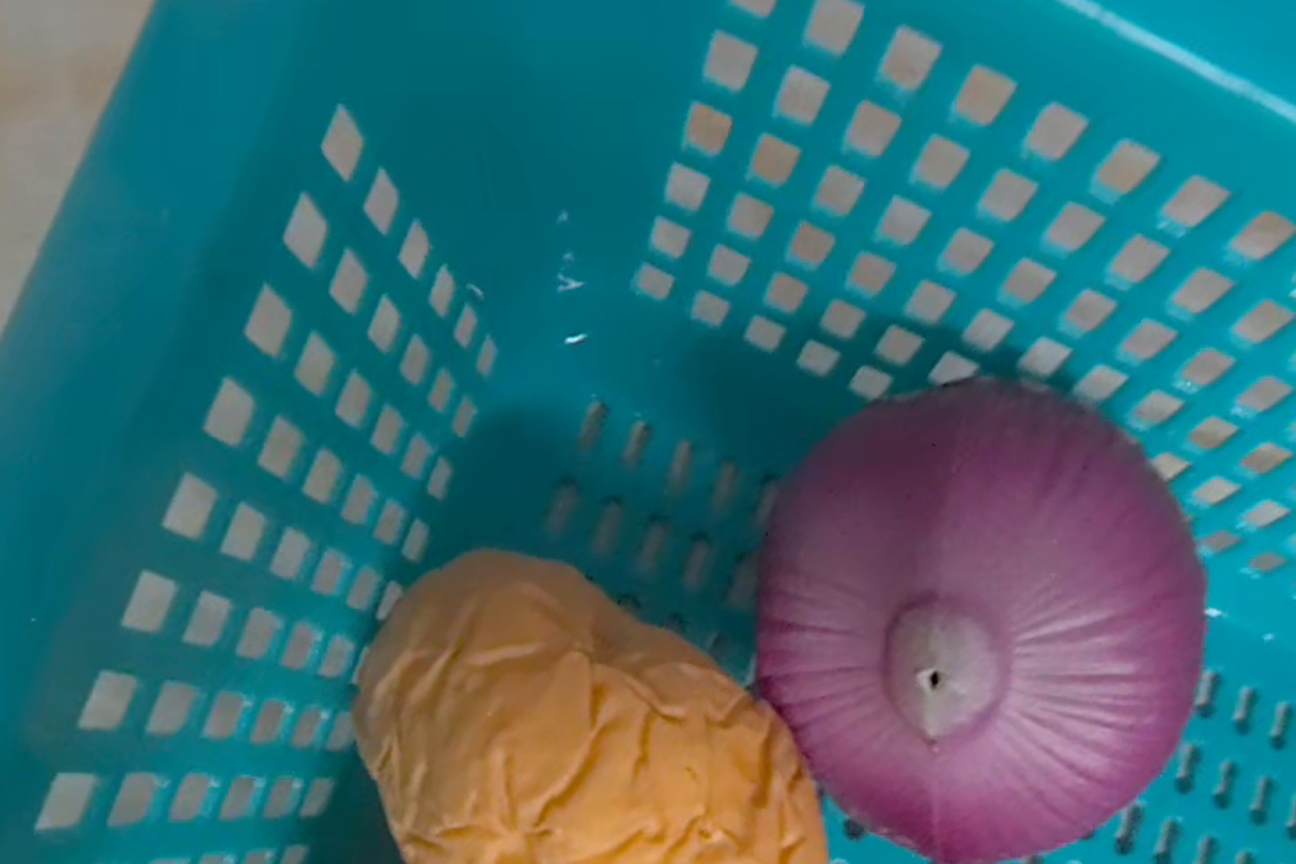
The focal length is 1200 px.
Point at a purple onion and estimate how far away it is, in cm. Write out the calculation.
Pixel: (982, 566)
Edges: (848, 421), (1113, 811)
Size in pixels = sqrt((1113 - 848)^2 + (811 - 421)^2) = 472 px
Real size: about 6.9 cm
Distance = focal length * real size / size in pixels = 1200 * 6.9 / 472 = 17.5 cm
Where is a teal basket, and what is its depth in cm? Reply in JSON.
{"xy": [672, 97], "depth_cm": 17.0}
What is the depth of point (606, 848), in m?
0.168
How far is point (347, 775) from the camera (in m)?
0.205
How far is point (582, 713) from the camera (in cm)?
16.9
